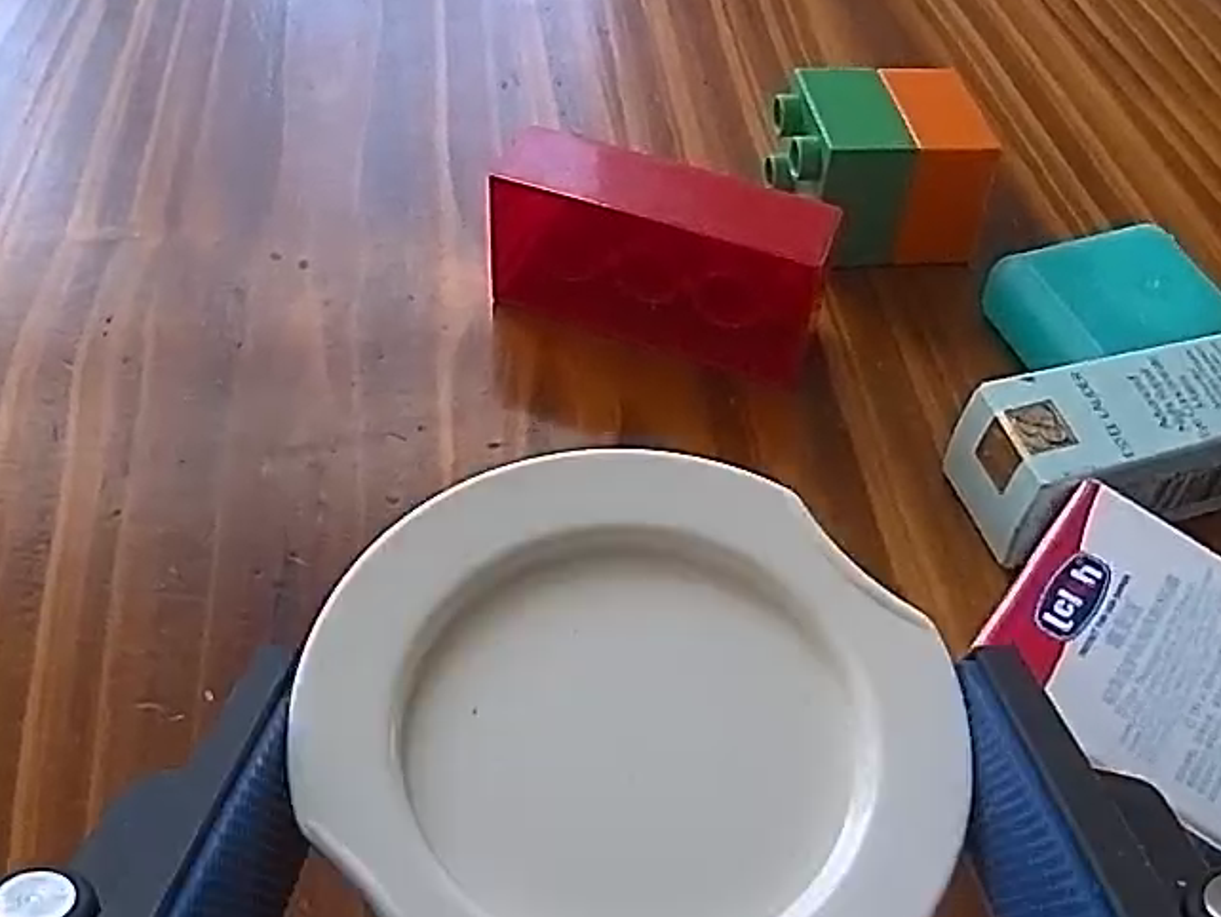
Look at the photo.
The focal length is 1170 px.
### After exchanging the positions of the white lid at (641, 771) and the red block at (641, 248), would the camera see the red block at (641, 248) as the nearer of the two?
Yes.

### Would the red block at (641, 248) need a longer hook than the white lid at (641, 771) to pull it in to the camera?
Yes.

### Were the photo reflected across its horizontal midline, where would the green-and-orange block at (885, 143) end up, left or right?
Right.

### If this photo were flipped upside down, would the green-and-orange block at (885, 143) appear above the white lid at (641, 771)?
No.

